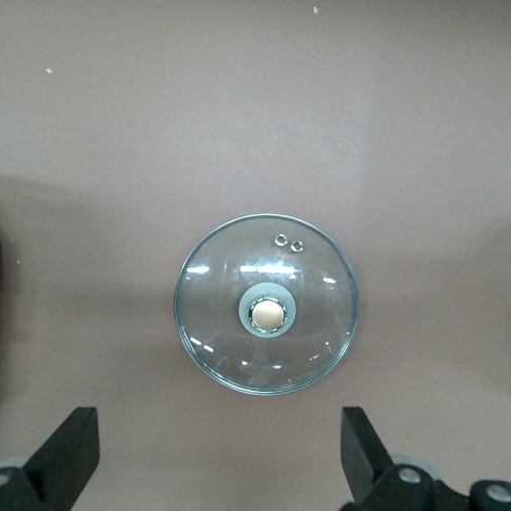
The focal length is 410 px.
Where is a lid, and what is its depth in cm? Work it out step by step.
Pixel: (266, 292)
Edge pixels: (203, 240), (331, 368)
Size in pixels = √((331 − 203)² + (368 − 240)²) = 181 px
Real size ≈ 23.9 cm
Distance from the camera = focal length × real size / size in pixels = 410 × 23.9 / 181 = 54.1 cm
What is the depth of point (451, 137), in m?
0.52
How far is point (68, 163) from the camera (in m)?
0.52
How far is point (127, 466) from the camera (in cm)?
56.8
